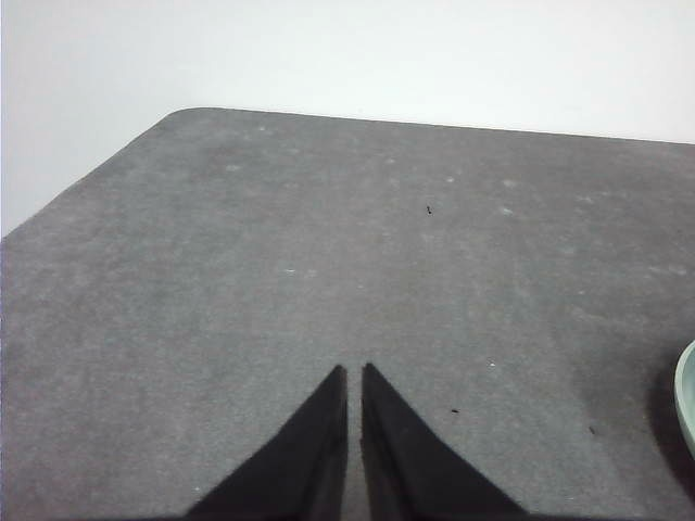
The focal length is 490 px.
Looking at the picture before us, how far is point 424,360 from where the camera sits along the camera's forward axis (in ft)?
0.982

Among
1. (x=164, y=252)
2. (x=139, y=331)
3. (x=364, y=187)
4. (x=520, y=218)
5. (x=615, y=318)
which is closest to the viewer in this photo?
(x=139, y=331)

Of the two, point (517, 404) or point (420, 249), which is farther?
point (420, 249)

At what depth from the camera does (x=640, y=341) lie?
0.327m

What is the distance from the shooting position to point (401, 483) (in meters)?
0.074

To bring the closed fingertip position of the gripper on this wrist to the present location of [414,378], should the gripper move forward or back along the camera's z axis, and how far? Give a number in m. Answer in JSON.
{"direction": "forward", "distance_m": 0.164}

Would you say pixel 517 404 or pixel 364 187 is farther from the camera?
pixel 364 187

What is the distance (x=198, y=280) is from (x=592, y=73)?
595 mm

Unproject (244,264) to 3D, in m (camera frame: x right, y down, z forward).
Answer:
(-0.085, 0.003, 0.378)

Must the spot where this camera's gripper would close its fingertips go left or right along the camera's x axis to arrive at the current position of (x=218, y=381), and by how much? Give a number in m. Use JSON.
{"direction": "left", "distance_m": 0.078}

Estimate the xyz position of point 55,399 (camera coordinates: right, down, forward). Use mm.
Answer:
(-157, 73, 260)

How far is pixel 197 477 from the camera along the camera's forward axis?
0.746ft

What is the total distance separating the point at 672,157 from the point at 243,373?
631 millimetres

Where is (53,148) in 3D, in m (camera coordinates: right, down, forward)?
(-0.445, -0.166, 0.730)

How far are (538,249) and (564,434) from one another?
19.9 cm

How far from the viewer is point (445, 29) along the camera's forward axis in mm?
646

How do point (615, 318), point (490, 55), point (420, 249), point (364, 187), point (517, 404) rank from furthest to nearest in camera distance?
1. point (490, 55)
2. point (364, 187)
3. point (420, 249)
4. point (615, 318)
5. point (517, 404)

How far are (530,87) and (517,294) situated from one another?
430mm

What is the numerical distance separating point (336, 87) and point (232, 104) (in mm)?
150

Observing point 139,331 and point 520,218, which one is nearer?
point 139,331

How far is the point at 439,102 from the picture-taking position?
698 millimetres

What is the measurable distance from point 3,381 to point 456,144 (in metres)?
0.536

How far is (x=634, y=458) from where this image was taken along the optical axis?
0.248m

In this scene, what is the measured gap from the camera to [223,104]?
0.707m

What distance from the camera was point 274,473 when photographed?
7.7 cm

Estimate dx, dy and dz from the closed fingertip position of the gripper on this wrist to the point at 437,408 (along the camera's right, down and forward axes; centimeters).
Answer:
(4.3, 5.1, 14.6)

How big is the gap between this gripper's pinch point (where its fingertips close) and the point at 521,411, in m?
0.180
